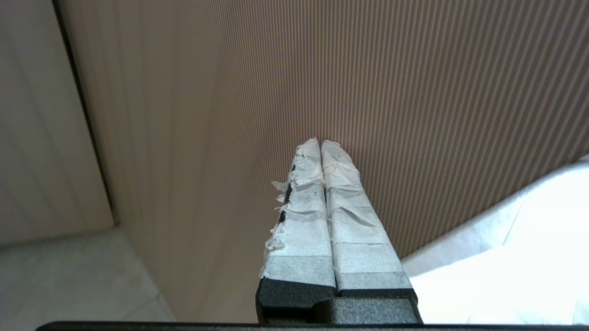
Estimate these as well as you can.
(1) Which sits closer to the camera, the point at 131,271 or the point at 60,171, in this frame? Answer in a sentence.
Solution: Comparing how far the point at 131,271 and the point at 60,171 are from the camera, the nearer is the point at 60,171.
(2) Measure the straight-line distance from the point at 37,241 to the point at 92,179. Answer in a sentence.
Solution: Taking depth into account, the point at 37,241 and the point at 92,179 are 302 millimetres apart.
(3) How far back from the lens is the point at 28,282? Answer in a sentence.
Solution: From the lens, the point at 28,282 is about 659 millimetres away.
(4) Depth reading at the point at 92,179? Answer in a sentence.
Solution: Relative to the camera, the point at 92,179 sits at a depth of 579 millimetres.
